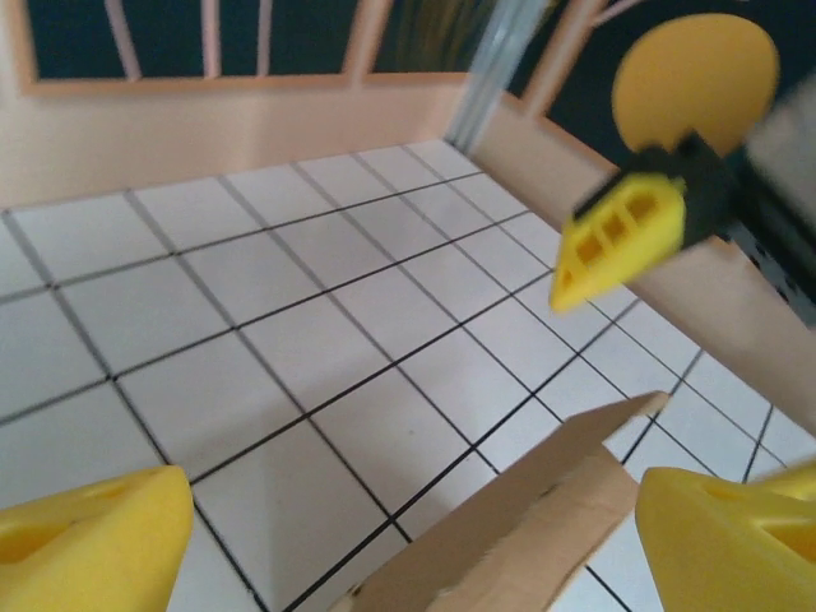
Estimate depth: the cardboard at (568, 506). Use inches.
~9.0 inches.
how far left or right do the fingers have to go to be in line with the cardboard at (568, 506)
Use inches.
Right: 2.8 inches.
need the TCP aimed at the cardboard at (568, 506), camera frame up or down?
Down.
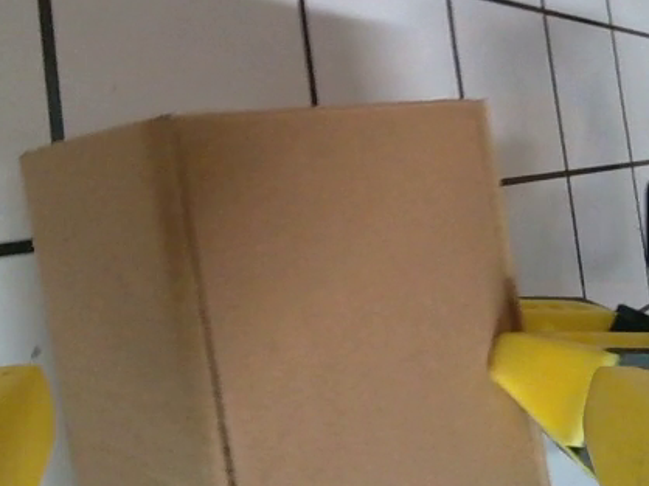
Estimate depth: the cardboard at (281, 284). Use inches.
~5.1 inches.
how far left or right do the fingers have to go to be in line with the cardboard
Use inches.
Left: 0.3 inches.
